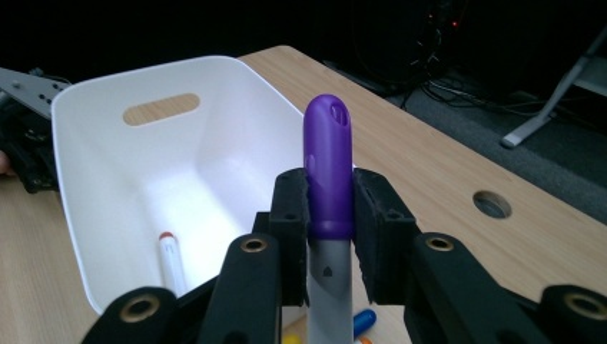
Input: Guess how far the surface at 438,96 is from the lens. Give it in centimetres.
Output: 187.1 cm
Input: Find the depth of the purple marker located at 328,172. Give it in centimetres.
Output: 9.6 cm
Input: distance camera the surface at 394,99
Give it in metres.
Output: 1.839 m
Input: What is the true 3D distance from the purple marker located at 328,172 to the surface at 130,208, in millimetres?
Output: 335 mm
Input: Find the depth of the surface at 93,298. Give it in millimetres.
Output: 153 mm
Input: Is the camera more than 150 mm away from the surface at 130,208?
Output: Yep
